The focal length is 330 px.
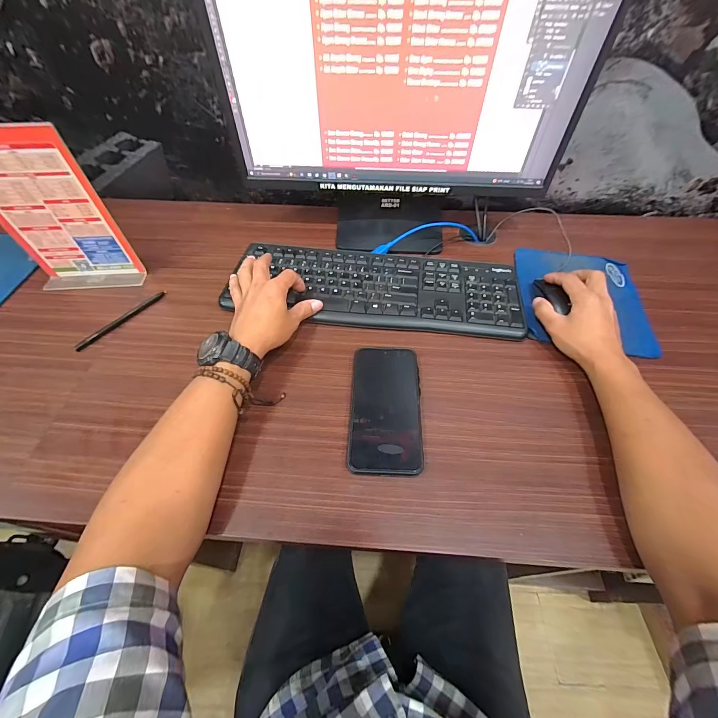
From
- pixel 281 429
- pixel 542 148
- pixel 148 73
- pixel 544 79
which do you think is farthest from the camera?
pixel 148 73

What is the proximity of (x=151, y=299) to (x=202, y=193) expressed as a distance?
0.349 metres

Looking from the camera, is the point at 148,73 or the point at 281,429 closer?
the point at 281,429

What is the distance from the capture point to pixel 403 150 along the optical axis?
49.7 centimetres

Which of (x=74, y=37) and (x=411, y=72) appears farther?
(x=74, y=37)

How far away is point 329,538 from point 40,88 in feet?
2.848

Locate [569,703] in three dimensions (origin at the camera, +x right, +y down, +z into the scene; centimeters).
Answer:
(51.2, 83.6, 78.9)

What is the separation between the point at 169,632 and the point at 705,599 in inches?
15.68

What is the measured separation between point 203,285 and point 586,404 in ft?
1.855

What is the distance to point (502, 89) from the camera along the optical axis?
17.12 inches

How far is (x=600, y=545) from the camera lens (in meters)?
0.307

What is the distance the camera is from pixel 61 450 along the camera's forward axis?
358 millimetres

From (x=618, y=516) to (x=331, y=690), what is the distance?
0.399 meters

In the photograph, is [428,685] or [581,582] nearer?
[428,685]

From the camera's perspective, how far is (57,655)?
0.196m

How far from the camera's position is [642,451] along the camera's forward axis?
1.031 ft

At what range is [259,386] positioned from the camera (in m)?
0.408

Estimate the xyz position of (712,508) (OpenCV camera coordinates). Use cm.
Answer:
(28.2, 11.9, 25.9)

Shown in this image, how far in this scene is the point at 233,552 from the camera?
0.937 metres

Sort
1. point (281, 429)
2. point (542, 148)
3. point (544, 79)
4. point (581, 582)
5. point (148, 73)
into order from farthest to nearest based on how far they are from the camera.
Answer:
point (581, 582) → point (148, 73) → point (542, 148) → point (544, 79) → point (281, 429)

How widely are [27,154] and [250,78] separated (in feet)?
0.955

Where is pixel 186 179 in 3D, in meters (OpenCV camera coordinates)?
(-0.362, -0.377, 0.683)

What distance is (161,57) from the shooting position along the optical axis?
1.702 ft
